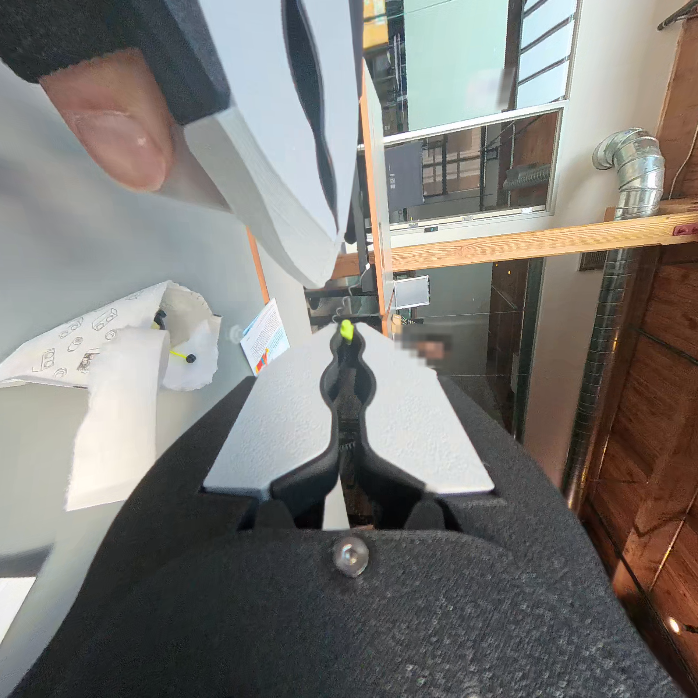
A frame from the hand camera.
Between the spot at pixel 201,265 and the spot at pixel 571,34, the one that comes first in depth is the spot at pixel 201,265.
Measured from the camera, the spot at pixel 54,87 is 6.1 centimeters away.
From where the picture was taken, the spot at pixel 119,326 is about 18.8 centimeters away.
The z-distance from the camera to the spot at pixel 612,196 is 306.7 centimeters.
From the viewpoint of this photo, the spot at pixel 500,298 is 376.3 centimeters away.
